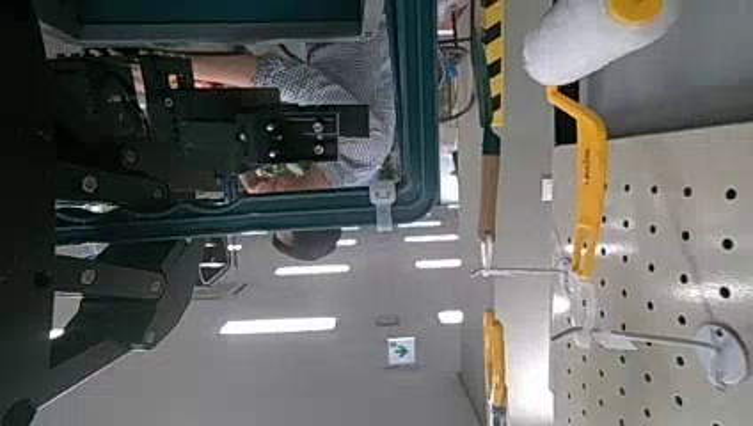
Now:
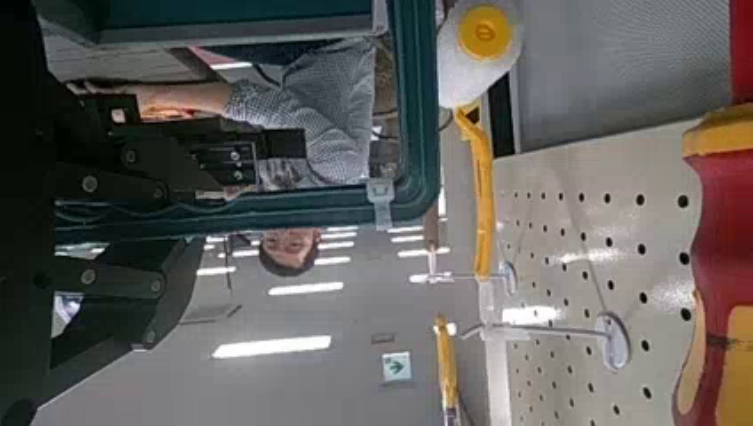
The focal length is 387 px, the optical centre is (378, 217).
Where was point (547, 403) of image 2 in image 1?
[610, 410]
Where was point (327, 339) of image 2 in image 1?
[332, 321]
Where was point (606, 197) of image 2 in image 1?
[729, 193]
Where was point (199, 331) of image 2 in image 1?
[206, 307]
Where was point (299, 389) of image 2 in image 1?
[303, 369]
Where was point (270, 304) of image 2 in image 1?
[276, 284]
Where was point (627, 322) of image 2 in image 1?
[746, 335]
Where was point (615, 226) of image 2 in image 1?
[740, 226]
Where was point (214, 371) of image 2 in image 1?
[219, 347]
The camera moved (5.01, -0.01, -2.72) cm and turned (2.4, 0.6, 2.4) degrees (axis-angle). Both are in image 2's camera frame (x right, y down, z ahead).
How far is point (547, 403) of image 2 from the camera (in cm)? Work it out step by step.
Match in image 1: (610, 410)
Lens distortion: small
Without the rotation = (610, 410) rotated by (-2.4, -0.6, -2.4) degrees = (618, 419)
Parallax in x = 618 − 547 = 71 px
Pixels from centre = 618 − 378 = 240 px
Depth = (focal length × move right − pixels from centre × move ahead) ÷ parallax = (387 × 5.01 − 240 × (-2.72)) ÷ 71 = (1938.87 − (-652.8)) ÷ 71 = 2591.67 ÷ 71 = 36.5 cm
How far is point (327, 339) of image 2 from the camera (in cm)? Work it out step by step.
Match in image 1: (332, 321)
Lens distortion: small
Without the rotation = (332, 321) rotated by (-2.4, -0.6, -2.4) degrees = (332, 341)
Parallax in x = 332 − 327 = 5 px, too small to triangulate
Estimated depth ≈ 355.4 cm
